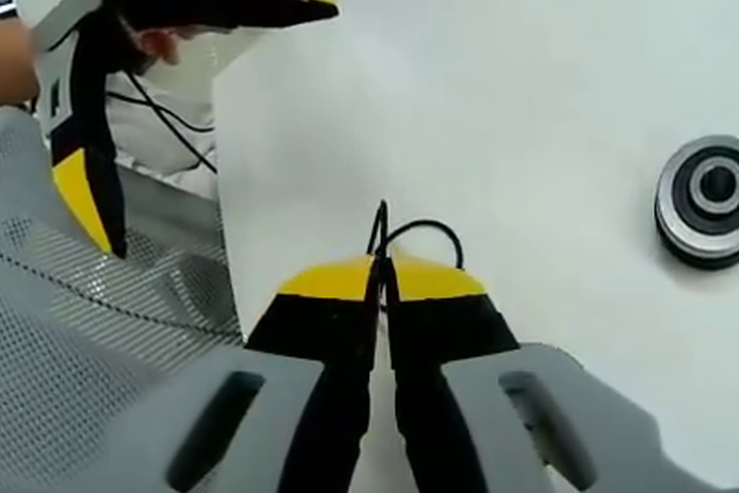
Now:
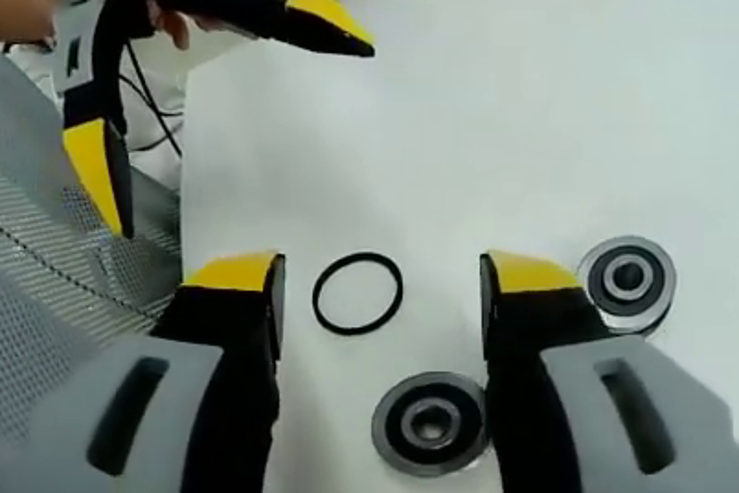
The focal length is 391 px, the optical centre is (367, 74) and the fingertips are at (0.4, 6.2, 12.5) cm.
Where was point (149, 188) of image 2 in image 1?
[200, 205]
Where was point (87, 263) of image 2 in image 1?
[156, 295]
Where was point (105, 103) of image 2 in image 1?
[90, 133]
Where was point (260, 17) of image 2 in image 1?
[224, 9]
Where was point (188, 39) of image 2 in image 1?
[177, 53]
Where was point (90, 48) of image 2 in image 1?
[68, 86]
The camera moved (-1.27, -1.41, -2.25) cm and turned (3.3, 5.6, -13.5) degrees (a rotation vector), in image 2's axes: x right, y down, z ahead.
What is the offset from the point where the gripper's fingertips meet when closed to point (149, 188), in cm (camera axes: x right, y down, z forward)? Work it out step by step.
Same point in image 1: (200, 205)
Lens distortion: too large to triangulate
Depth ≈ 26.0 cm
Right of the camera ≈ -16.8 cm
Down from the camera ≈ 8.9 cm
Offset = (right, down, depth) - fingertips = (-16.8, 8.9, 26.0) - (0.4, 6.2, 12.5) = (-17.2, 2.7, 13.5) cm
Would closing now pinch that exact spot? no
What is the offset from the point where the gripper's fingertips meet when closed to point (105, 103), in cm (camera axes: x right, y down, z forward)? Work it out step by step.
Same point in image 1: (90, 133)
Lens distortion: too large to triangulate
Depth ≈ 13.4 cm
Right of the camera ≈ -10.7 cm
Down from the camera ≈ 1.2 cm
Offset = (right, down, depth) - fingertips = (-10.7, 1.2, 13.4) - (0.4, 6.2, 12.5) = (-11.1, -5.0, 0.9) cm
Would closing now pinch that exact spot? no
